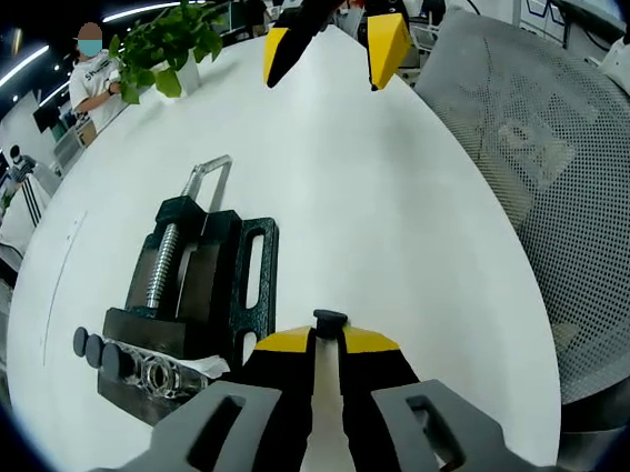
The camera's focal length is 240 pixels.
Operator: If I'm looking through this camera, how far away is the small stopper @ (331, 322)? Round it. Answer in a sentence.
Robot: From the lens, the small stopper @ (331, 322) is about 5 in away.
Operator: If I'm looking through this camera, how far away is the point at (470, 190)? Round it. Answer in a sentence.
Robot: From the lens, the point at (470, 190) is about 7 in away.
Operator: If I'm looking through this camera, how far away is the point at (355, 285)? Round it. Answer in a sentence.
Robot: From the lens, the point at (355, 285) is about 6 in away.
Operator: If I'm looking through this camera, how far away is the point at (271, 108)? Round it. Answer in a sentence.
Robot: From the lens, the point at (271, 108) is about 12 in away.
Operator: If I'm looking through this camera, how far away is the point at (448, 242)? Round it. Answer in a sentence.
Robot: From the lens, the point at (448, 242) is about 6 in away.
